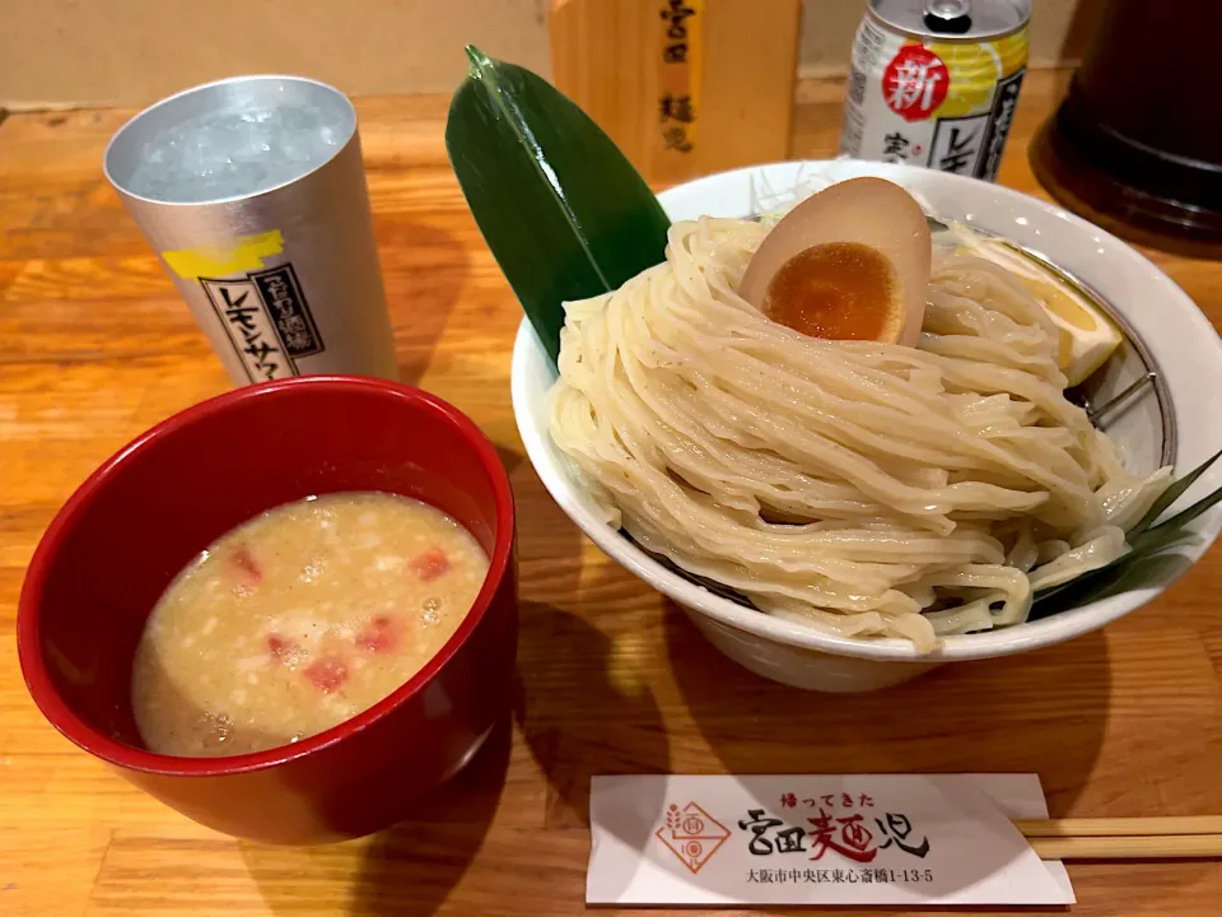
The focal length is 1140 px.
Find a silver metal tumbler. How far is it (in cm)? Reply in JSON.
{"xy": [266, 237], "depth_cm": 33.3}
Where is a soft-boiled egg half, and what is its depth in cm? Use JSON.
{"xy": [845, 265], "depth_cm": 29.8}
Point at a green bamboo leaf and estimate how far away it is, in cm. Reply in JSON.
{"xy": [547, 192], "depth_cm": 33.5}
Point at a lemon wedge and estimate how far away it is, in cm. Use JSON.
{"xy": [1060, 308], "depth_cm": 32.5}
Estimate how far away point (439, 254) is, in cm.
47.0
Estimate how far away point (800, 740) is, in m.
0.30
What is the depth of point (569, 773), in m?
0.30
